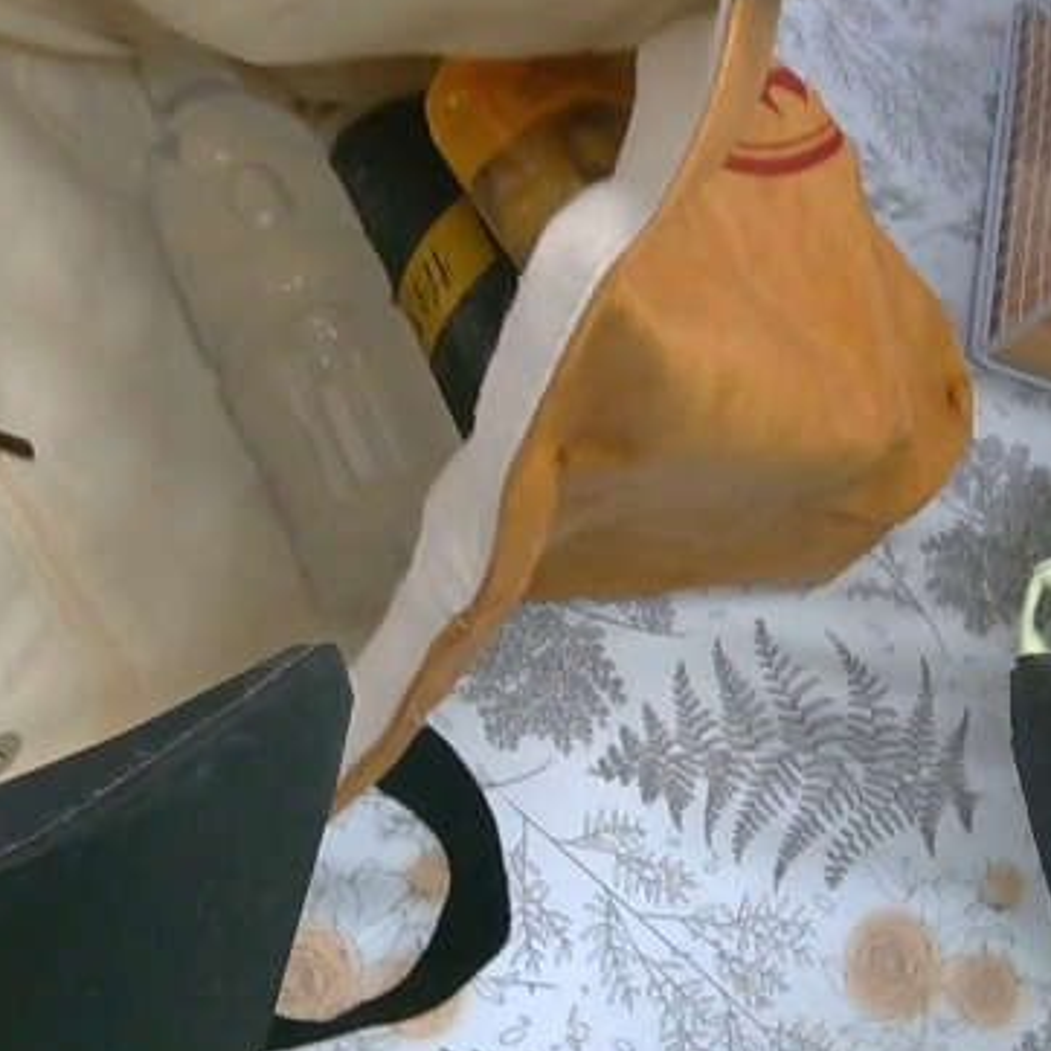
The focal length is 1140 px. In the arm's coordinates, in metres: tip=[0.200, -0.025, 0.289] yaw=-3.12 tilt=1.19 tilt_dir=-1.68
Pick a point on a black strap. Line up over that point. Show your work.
Black strap: at (463, 881)
Going straight down, the gripper lands at: (432, 802)
Offset right in the image: about 0.012 m
Offset up in the image: about -0.026 m
Image right, in the arm's axes = (cos(yaw), sin(yaw)) = (cos(-3.12), sin(-3.12)) = (-1.000, -0.022)
Image up, in the arm's axes = (-sin(yaw), cos(yaw)) = (0.022, -1.000)
Move = offset right * image right + offset up * image up = 0.012 * (-1.000, -0.022) + (-0.026) * (0.022, -1.000) = (-0.013, 0.026) m
Target = tip + move = (0.200, -0.025) + (-0.013, 0.026) = (0.187, 0.001) m
Length of the move = sqrt((-0.013)^2 + 0.026^2) = 0.029 m
Lined up to begin with (within 0.02 m)? 0.029 >= 0.02, so no
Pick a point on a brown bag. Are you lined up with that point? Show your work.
Brown bag: at (738, 416)
Going straight down, the gripper lands at: (432, 802)
Offset right in the image: about 0.033 m
Offset up in the image: about 0.066 m
Image right, in the arm's axes = (cos(yaw), sin(yaw)) = (cos(-3.12), sin(-3.12)) = (-1.000, -0.022)
Image up, in the arm's axes = (-sin(yaw), cos(yaw)) = (0.022, -1.000)
Move = offset right * image right + offset up * image up = 0.033 * (-1.000, -0.022) + 0.066 * (0.022, -1.000) = (-0.032, -0.067) m
Target = tip + move = (0.200, -0.025) + (-0.032, -0.067) = (0.168, -0.092) m
Length of the move = sqrt((-0.032)^2 + (-0.067)^2) = 0.074 m
Lined up (within 0.02 m)? 0.074 >= 0.02, so no
